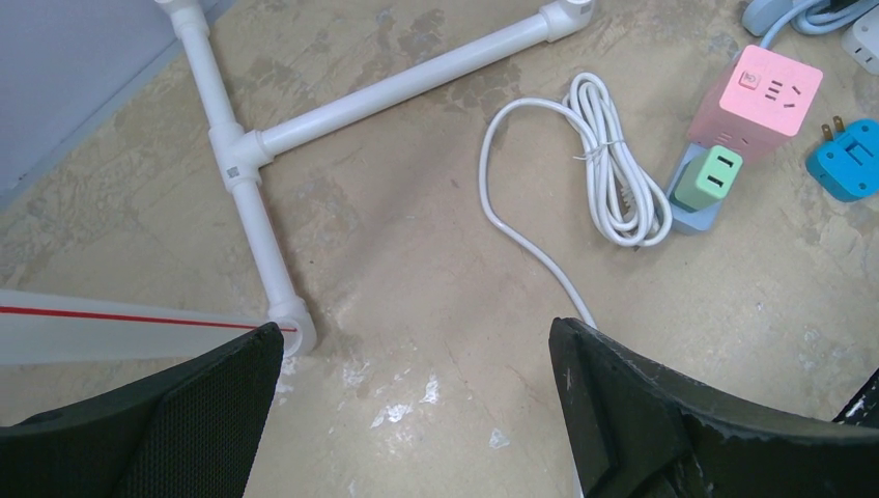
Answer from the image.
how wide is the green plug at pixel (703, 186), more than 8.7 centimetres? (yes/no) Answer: no
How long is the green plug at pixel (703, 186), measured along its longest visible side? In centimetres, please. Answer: about 5.4 centimetres
